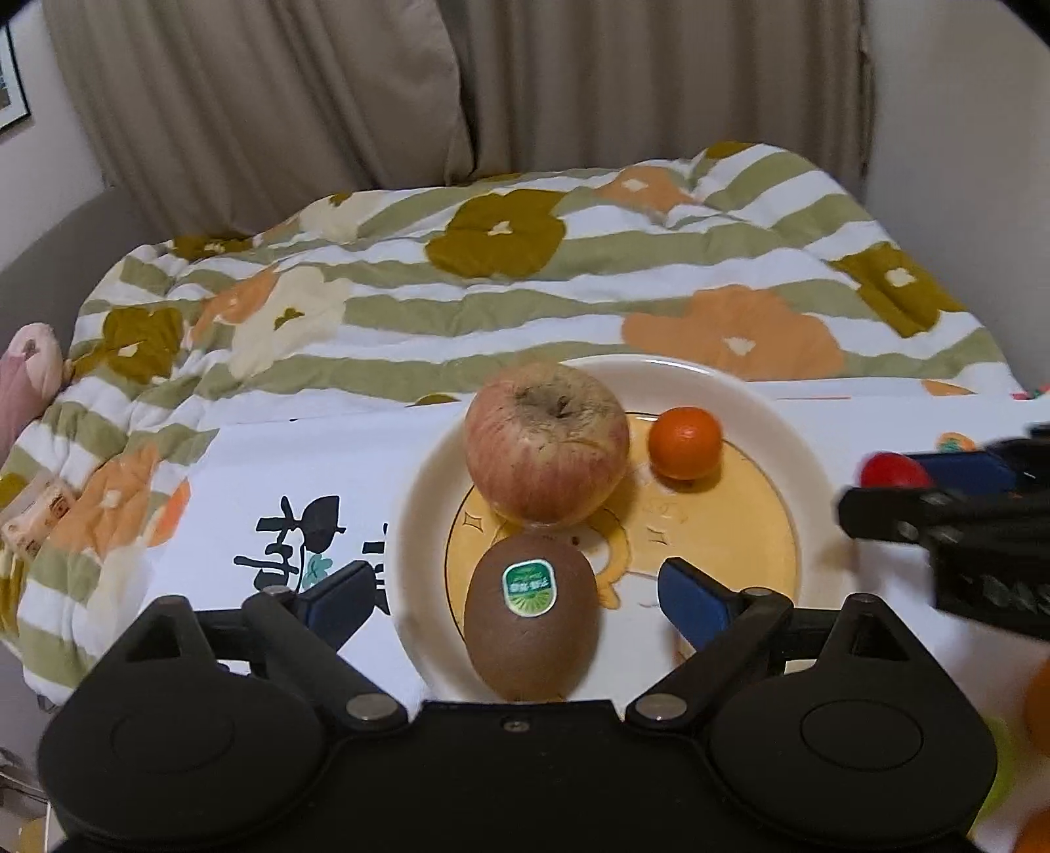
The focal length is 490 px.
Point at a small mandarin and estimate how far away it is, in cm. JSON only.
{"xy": [685, 442], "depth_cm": 20.9}
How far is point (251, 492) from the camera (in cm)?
27.8
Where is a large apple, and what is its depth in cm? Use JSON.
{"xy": [546, 444], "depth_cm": 17.9}
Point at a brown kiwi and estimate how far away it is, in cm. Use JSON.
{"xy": [529, 623], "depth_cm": 15.7}
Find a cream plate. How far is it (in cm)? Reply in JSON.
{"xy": [782, 459], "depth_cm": 20.8}
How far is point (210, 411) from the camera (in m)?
0.671
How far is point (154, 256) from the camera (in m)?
0.913
